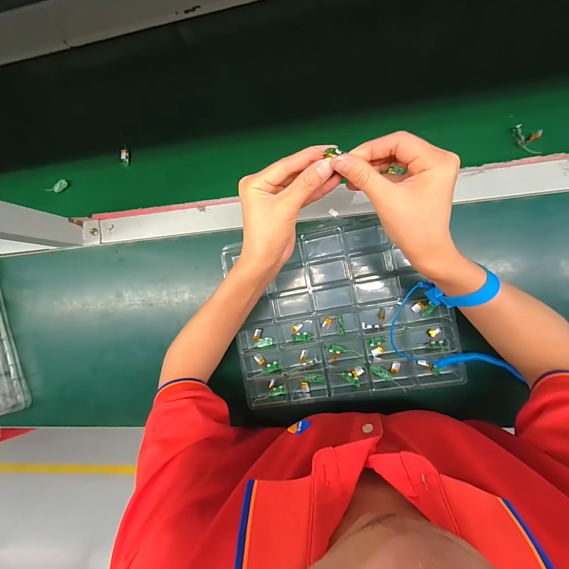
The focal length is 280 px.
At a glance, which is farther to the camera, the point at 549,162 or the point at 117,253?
the point at 117,253

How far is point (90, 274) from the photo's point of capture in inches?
17.83

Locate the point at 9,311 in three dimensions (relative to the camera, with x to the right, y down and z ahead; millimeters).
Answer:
(-480, 47, 482)

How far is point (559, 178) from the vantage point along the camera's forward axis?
1.158 feet

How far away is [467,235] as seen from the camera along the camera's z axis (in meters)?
0.370

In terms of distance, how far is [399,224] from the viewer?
23.1 centimetres

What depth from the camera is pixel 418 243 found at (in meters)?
0.231

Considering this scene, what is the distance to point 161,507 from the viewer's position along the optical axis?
0.228 meters

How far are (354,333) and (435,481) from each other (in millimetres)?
206

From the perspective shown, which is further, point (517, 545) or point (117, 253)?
point (117, 253)

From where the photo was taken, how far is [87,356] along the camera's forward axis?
466 mm

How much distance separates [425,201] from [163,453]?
32.6 cm

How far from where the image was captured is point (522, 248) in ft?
1.193

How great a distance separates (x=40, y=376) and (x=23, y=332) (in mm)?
85

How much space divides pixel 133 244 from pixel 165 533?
0.376 m

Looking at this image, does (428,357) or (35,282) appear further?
(35,282)

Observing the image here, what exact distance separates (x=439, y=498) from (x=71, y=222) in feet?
1.849

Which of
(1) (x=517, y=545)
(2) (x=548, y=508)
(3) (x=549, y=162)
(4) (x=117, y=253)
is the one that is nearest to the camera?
(1) (x=517, y=545)

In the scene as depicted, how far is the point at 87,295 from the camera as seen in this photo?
45.7cm

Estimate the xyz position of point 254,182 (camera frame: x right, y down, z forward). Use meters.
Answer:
(-0.028, -0.092, 0.251)

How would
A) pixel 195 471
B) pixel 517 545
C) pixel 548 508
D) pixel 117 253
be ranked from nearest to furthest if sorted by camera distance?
pixel 517 545 → pixel 548 508 → pixel 195 471 → pixel 117 253

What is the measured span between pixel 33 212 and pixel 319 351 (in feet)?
1.492

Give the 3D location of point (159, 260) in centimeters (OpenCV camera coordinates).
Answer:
(-19.8, -3.9, 43.9)
